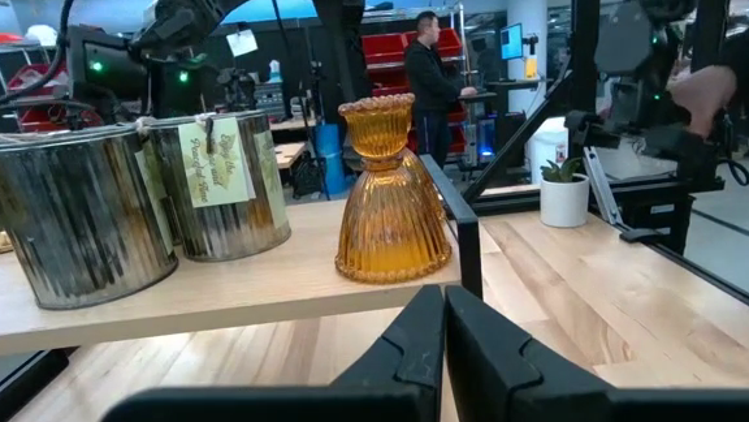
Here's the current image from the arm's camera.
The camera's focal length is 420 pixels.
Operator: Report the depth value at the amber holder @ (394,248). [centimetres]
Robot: Somewhere near 22.3 centimetres.
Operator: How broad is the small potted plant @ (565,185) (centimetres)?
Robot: My estimate is 7.4 centimetres.
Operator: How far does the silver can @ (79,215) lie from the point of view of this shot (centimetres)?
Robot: The silver can @ (79,215) sits about 21.8 centimetres away.
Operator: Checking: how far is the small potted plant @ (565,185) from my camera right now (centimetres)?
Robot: Approximately 66.7 centimetres.
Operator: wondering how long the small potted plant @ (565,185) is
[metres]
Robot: It comes to about 0.108 metres.
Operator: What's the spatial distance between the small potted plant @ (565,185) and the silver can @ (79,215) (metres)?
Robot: That's roughly 0.622 metres.
